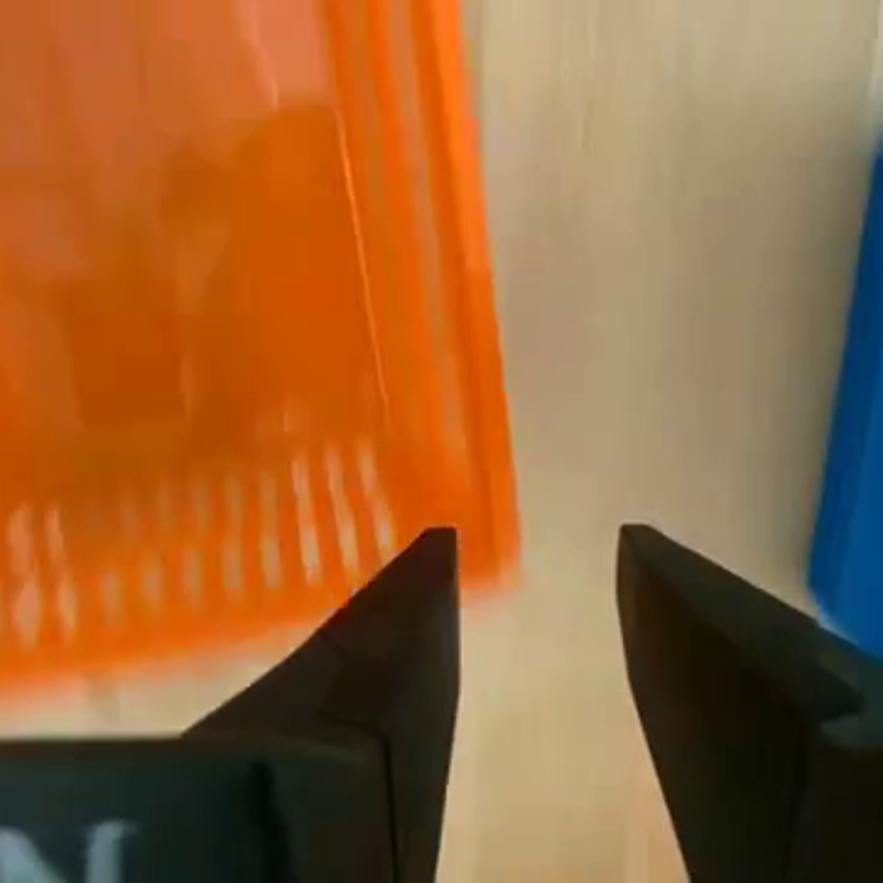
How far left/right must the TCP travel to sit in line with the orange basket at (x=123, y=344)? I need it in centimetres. Close to 8.2 centimetres left.
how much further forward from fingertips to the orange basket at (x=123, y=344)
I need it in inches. About 2.6 inches, forward only.
